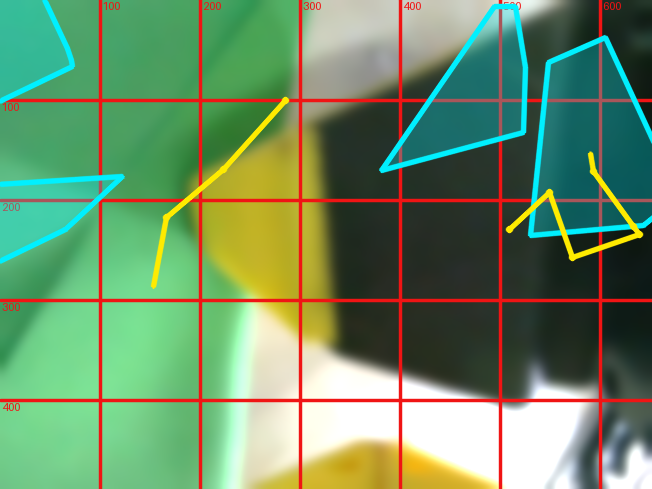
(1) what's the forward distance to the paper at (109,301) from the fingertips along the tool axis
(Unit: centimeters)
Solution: 0.6 cm
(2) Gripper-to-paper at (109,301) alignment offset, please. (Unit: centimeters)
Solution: left: 4.9 cm; up: 3.3 cm
